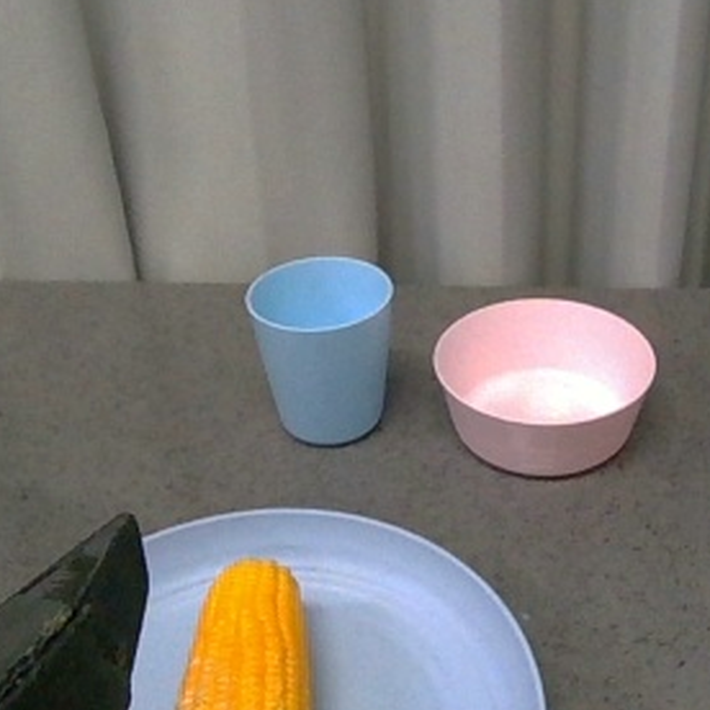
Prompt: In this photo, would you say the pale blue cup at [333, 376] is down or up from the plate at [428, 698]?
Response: up

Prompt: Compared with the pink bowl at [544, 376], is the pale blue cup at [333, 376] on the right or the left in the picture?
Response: left

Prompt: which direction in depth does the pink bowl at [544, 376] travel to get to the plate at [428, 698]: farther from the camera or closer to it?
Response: closer

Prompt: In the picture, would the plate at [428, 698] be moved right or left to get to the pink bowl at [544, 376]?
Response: right

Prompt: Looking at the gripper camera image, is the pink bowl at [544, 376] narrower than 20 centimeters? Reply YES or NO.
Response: YES

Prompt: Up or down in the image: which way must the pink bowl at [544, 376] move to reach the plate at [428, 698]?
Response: down

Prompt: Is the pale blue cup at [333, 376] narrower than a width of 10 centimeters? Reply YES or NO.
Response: YES

